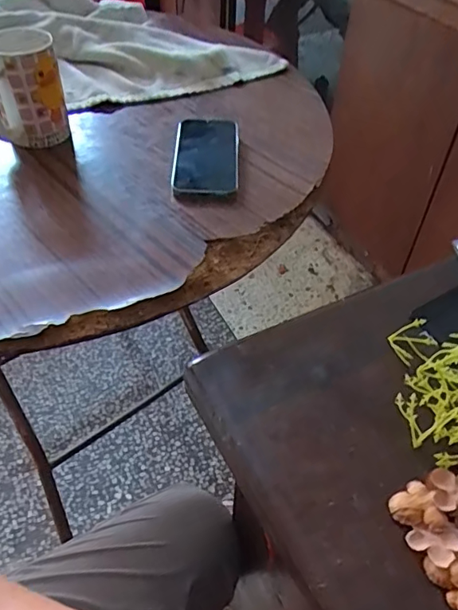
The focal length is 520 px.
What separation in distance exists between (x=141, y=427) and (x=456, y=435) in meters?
0.979

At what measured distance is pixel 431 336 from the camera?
1.384ft

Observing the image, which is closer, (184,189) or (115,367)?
(184,189)

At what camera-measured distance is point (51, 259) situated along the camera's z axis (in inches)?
21.00

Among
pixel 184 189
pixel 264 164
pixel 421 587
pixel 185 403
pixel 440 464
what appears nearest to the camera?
pixel 421 587

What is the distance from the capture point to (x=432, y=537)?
309mm

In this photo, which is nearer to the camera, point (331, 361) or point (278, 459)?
point (278, 459)

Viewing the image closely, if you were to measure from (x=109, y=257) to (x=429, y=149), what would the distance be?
1.240 metres

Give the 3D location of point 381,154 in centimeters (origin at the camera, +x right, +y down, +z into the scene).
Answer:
(46.2, -45.6, 158.1)

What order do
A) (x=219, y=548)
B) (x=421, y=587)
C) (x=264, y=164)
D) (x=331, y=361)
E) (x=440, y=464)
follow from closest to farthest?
(x=421, y=587) → (x=440, y=464) → (x=331, y=361) → (x=219, y=548) → (x=264, y=164)

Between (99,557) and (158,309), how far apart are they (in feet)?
0.826

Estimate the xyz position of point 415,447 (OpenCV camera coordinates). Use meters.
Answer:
(0.128, 0.098, 0.353)

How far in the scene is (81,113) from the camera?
754mm

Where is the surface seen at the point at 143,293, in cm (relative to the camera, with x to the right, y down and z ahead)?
(-8.1, -1.1, 48.9)

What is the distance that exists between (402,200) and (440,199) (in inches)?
14.32

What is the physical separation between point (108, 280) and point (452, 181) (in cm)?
97.1

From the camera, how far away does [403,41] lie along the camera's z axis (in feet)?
4.183

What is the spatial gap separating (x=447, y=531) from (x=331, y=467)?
7.7cm

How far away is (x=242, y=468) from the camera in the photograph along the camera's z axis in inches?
13.58

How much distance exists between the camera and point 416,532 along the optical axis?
311 mm

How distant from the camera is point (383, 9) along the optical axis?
1.240m

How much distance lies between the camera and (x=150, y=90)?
804 mm
